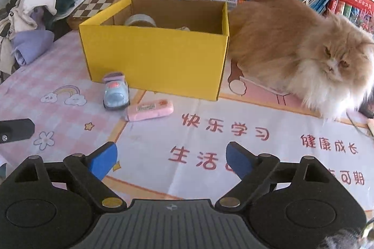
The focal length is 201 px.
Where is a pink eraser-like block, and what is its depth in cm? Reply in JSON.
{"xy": [151, 110], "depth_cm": 28.7}
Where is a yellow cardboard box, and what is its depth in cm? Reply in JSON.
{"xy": [156, 62], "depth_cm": 30.1}
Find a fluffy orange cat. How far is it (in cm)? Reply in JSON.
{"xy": [303, 50], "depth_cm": 30.9}
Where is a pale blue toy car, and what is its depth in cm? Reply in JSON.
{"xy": [115, 91], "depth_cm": 28.9}
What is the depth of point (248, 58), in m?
0.39
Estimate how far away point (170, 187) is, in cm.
21.7
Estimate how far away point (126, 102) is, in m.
0.30
